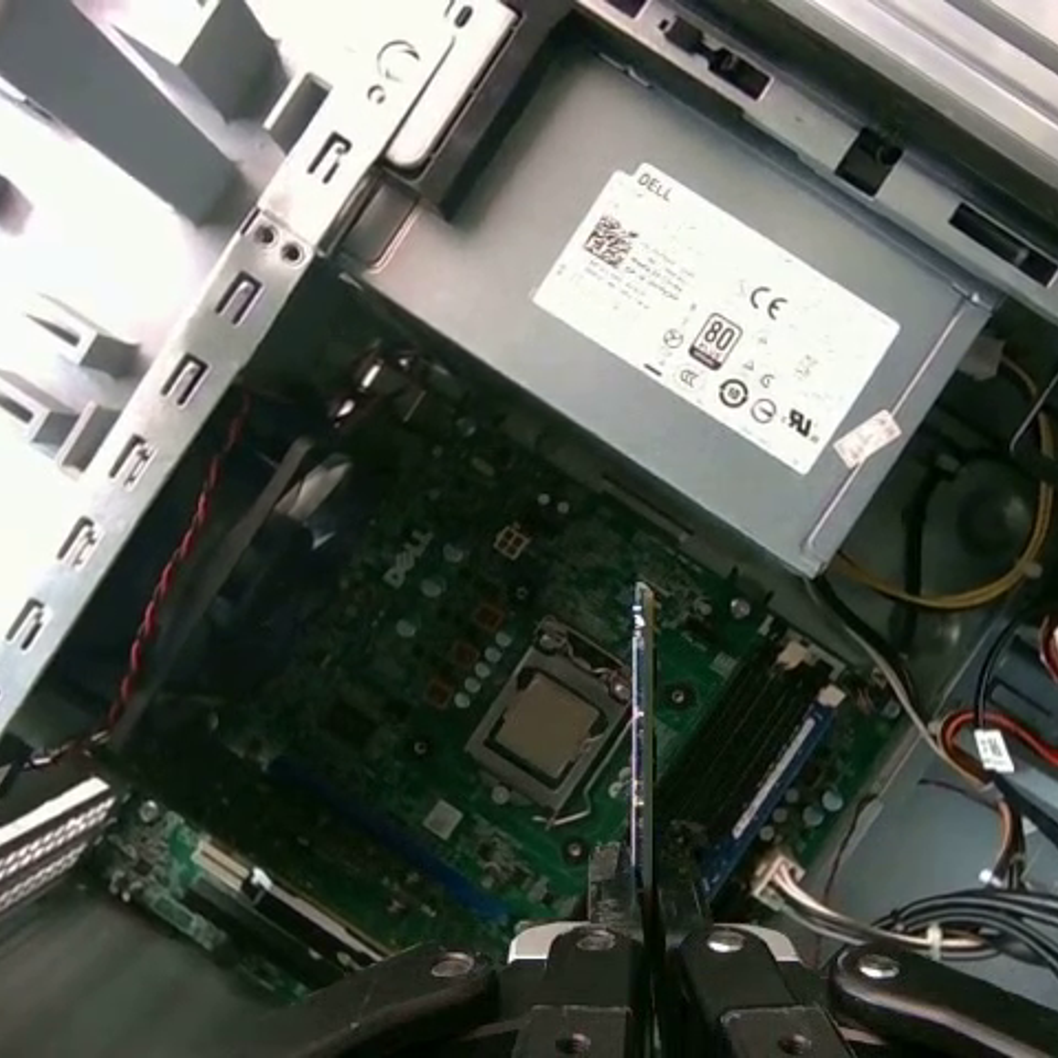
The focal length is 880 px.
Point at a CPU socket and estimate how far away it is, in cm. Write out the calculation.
Location: (554, 717)
Opposite edges: (511, 788), (596, 647)
Span in the image = sqrt((596 - 511)**2 + (788 - 647)**2) = 165 px
Actual span ~ 6.6 cm
Distance = focal length * actual span / span in the image = 880 * 6.6 / 165 = 35.2 cm
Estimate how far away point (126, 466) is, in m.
0.196
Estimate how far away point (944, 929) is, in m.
0.299
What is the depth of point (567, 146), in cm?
20.7
